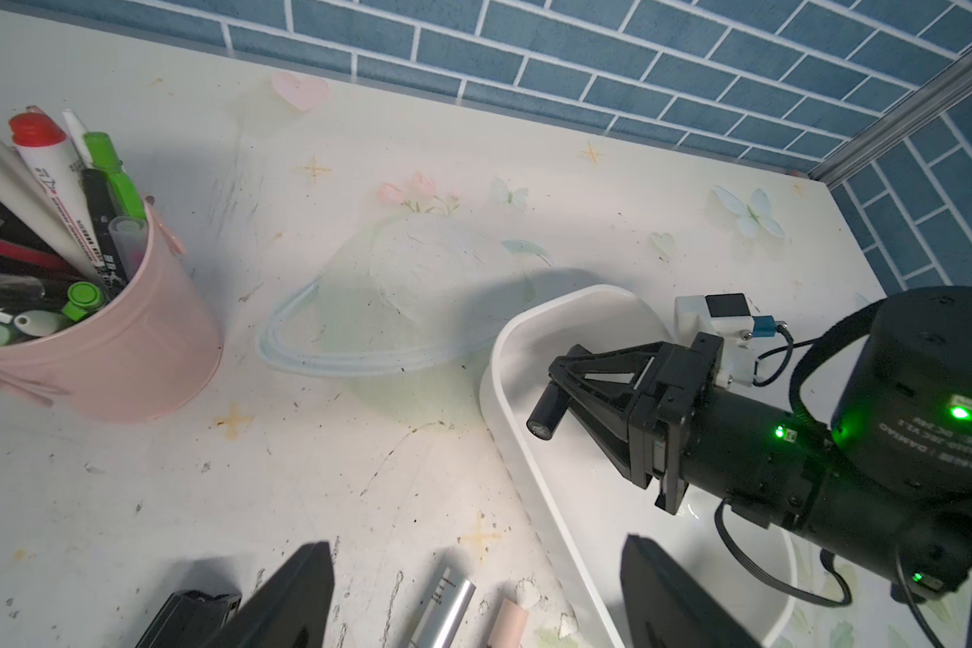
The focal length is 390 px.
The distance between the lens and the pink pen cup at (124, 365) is 0.192 meters.
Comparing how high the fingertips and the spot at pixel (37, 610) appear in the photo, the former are higher.
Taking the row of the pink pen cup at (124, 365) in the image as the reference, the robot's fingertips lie below it.
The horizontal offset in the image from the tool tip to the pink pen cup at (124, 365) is 0.174 meters left.
